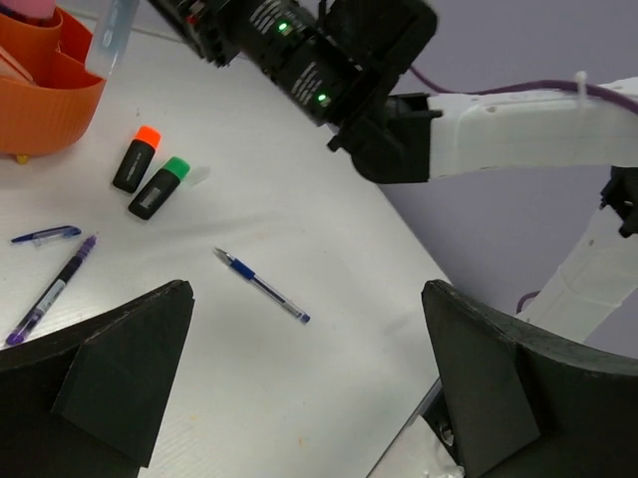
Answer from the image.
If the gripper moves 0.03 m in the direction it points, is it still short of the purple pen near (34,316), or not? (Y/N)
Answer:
Y
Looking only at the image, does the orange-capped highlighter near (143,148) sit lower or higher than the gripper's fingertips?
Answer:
The orange-capped highlighter near (143,148) is higher in the image.
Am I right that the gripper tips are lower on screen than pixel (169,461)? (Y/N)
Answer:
N.
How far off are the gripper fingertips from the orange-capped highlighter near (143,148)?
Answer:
Roughly 0.376 m.
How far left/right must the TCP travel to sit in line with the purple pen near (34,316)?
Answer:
For the purple pen near (34,316): 0.205 m left.
